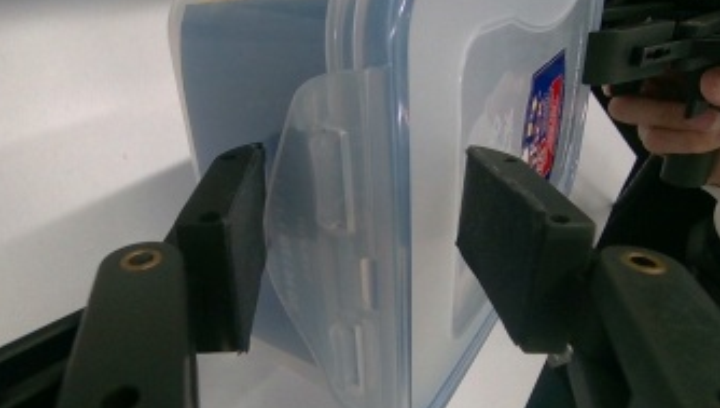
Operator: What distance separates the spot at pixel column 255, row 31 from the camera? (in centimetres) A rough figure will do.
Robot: Relative to the camera, the spot at pixel column 255, row 31 sits at a depth of 11 cm.
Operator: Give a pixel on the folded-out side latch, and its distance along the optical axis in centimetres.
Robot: column 335, row 227, 11 cm
